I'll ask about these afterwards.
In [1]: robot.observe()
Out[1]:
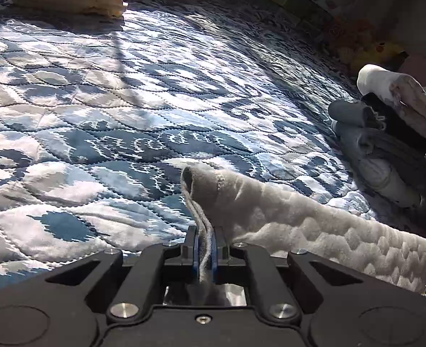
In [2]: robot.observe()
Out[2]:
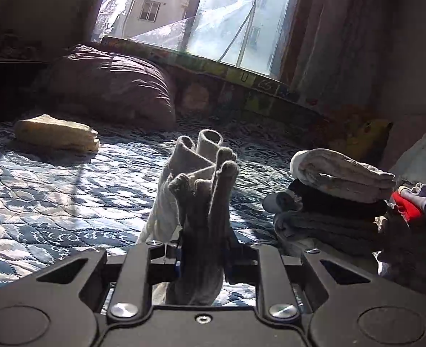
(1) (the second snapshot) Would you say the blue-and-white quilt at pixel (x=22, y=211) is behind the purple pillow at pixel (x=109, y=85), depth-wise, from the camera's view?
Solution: No
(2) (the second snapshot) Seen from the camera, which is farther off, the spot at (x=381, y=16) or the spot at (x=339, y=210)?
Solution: The spot at (x=381, y=16)
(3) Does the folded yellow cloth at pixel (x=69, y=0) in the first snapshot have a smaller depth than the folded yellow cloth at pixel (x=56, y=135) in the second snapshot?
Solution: Yes
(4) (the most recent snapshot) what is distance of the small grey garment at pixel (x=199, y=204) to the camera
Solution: About 0.123 m
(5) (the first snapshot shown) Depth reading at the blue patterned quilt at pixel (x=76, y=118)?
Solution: About 0.240 m
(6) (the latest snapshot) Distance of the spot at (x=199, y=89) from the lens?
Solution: About 1.674 m
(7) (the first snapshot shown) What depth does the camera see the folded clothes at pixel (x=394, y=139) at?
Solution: About 0.418 m
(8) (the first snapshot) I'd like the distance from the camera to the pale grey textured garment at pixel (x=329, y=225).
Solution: About 0.196 m
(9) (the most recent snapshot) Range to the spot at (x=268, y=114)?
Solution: About 1.776 m
